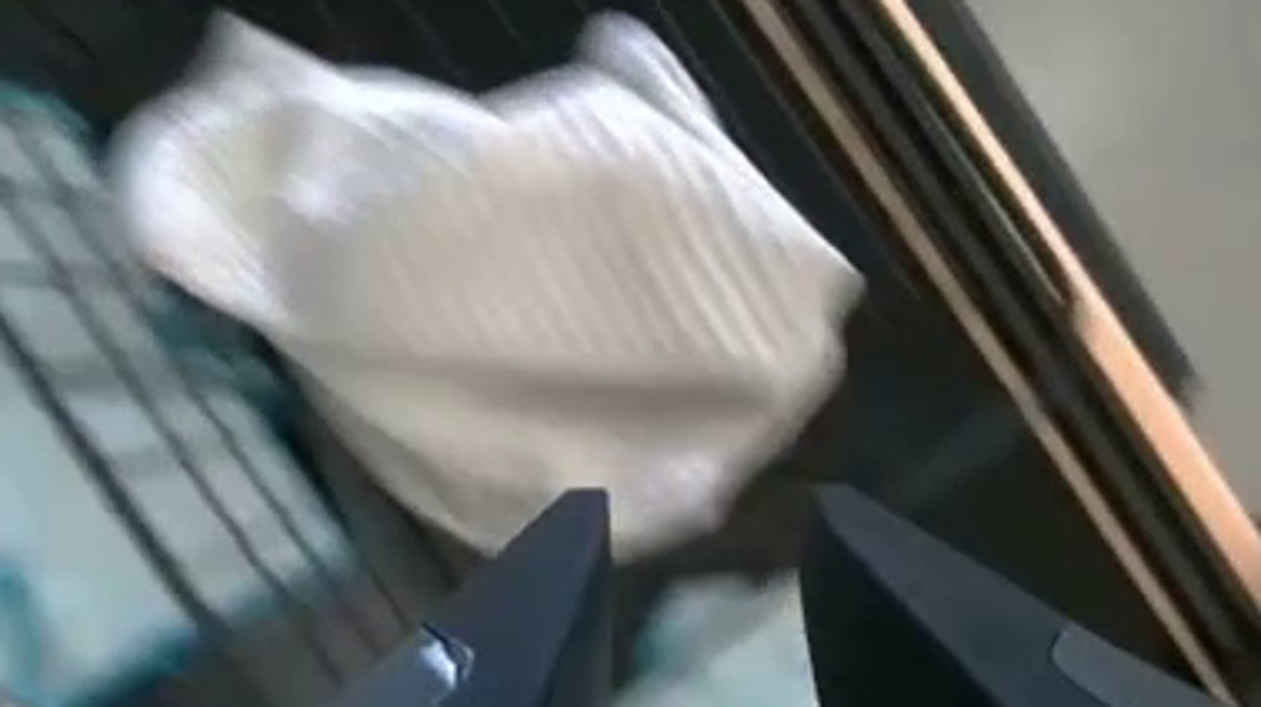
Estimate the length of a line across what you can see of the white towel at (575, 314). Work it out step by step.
Real size ≈ 21.1 cm
Opposite edges: (296, 47), (746, 478)
Size in pixels = √((746 − 296)² + (478 − 47)²) = 623 px
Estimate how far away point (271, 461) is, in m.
0.371
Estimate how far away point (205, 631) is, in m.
0.369
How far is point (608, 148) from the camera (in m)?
0.325
